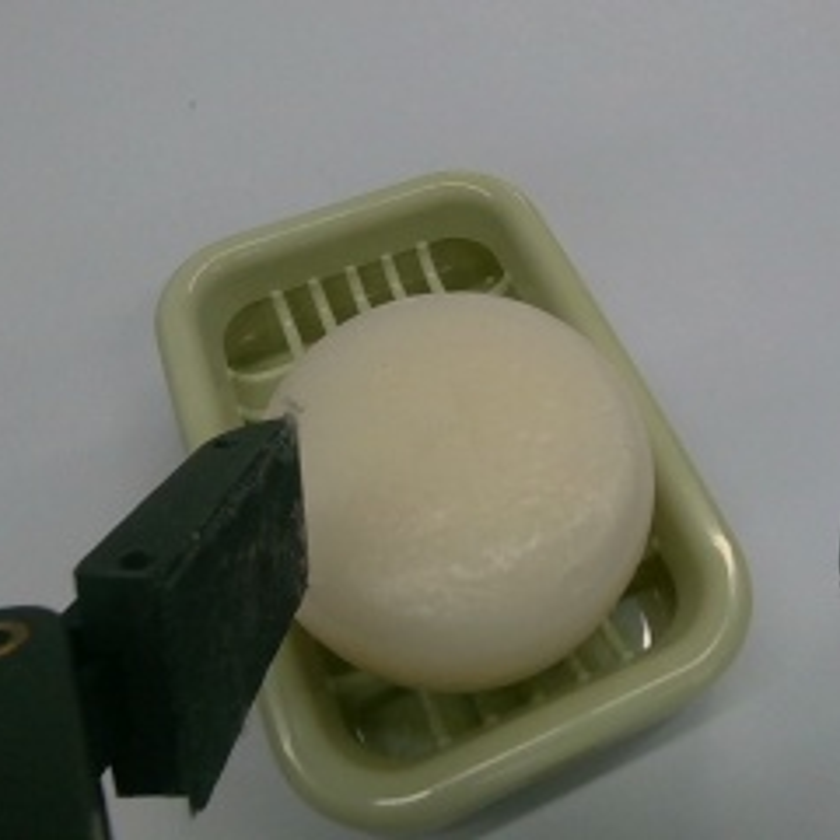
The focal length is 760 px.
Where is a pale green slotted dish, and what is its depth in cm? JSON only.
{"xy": [418, 778], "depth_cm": 11.6}
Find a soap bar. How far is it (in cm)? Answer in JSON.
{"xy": [460, 404], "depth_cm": 12.4}
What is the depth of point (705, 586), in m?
0.131
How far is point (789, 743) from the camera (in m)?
0.148
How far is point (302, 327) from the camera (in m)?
0.174
